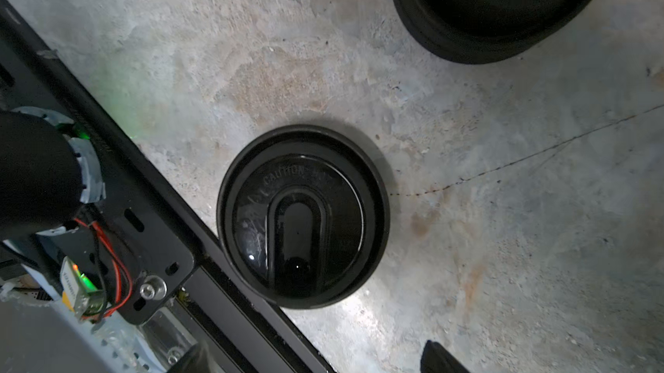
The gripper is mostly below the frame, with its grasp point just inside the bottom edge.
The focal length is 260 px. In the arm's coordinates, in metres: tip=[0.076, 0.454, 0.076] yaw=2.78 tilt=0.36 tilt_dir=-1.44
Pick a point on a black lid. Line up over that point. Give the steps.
Black lid: at (302, 209)
Spot straight below the gripper: (324, 309)
Error right in the picture: about -0.010 m
Error up in the picture: about 0.046 m
Picture right, in the arm's axes = (cos(yaw), sin(yaw)) = (cos(2.78), sin(2.78)) = (-0.935, 0.354)
Picture up, in the arm's axes = (-sin(yaw), cos(yaw)) = (-0.354, -0.935)
Move = error right * picture right + error up * picture up = -0.010 * (-0.935, 0.354) + 0.046 * (-0.354, -0.935) = (-0.007, -0.047) m
Goal = tip + move = (0.076, 0.454) + (-0.007, -0.047) = (0.069, 0.407) m
Length of the move = sqrt((-0.007)^2 + (-0.047)^2) = 0.048 m
Lined up before the move (within 0.02 m)? 0.048 >= 0.02, so no
